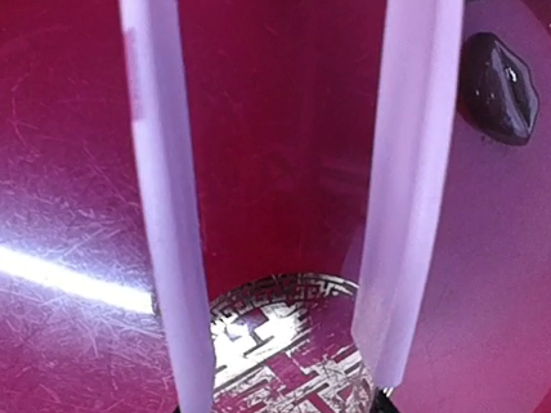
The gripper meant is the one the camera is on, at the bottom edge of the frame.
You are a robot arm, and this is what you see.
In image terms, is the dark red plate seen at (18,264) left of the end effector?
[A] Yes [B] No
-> A
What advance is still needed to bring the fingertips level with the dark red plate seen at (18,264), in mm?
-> 26 mm
